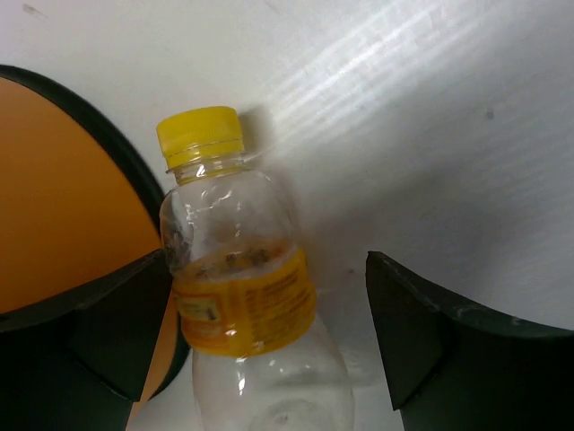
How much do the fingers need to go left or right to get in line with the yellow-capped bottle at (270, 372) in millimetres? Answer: right by 2
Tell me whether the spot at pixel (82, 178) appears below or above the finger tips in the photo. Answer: above
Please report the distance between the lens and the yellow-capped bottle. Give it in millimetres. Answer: 132
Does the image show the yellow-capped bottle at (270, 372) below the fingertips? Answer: yes
